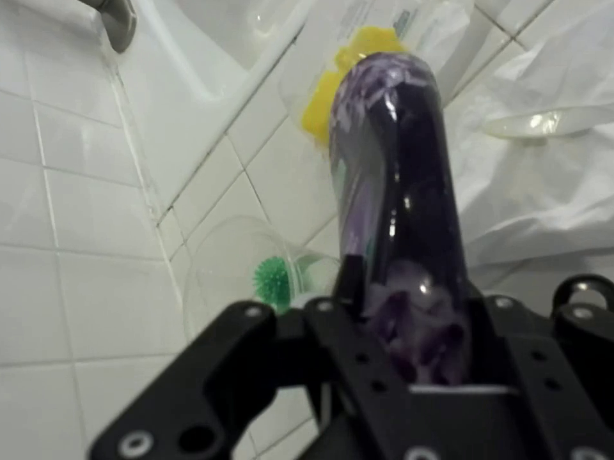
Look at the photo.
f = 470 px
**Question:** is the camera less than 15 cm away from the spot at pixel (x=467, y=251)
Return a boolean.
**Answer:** False

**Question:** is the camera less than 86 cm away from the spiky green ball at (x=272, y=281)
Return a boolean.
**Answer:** True

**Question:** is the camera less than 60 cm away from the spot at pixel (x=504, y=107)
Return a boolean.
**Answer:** True

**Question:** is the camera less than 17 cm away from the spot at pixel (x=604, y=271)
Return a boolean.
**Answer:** False

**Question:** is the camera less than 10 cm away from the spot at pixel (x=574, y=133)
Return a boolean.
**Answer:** False

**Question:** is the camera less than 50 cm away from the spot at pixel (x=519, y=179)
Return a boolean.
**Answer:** True

